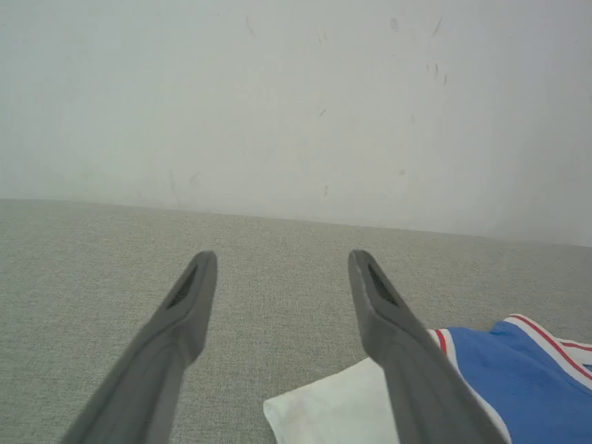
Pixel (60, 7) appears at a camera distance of 0.446 metres.
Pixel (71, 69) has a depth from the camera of 0.487 metres.
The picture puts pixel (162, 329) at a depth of 0.075 metres.
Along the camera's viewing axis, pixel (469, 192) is 0.620 metres out.
